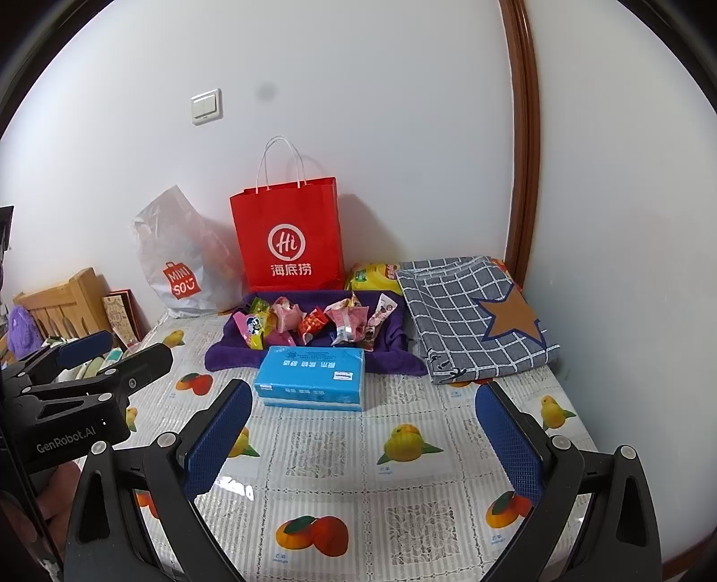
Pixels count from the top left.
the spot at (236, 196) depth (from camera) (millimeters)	502
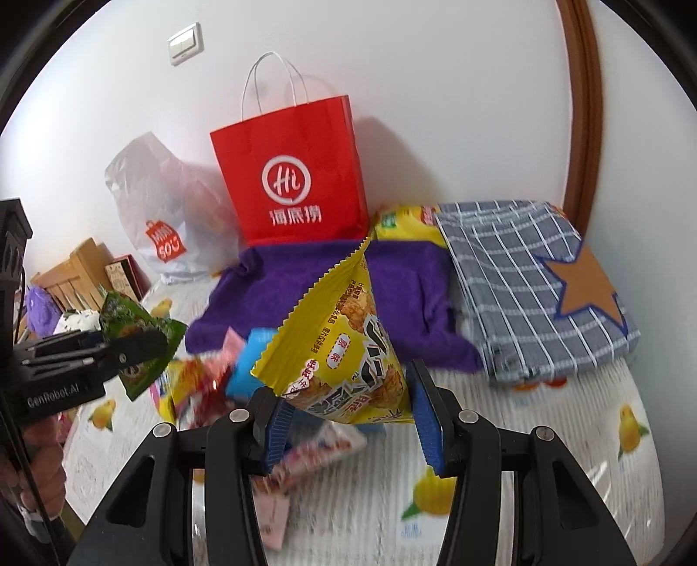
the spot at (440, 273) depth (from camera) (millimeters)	351
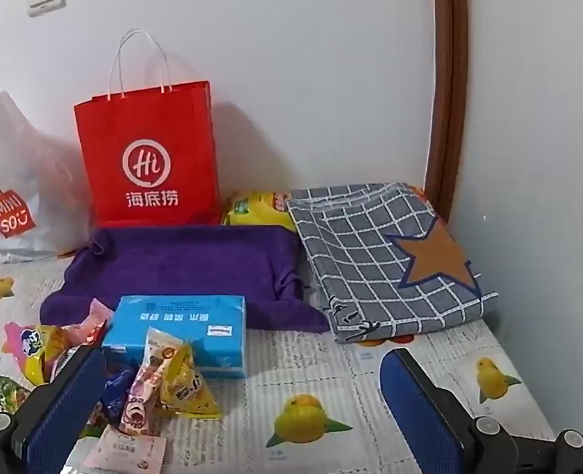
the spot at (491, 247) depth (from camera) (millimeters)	600
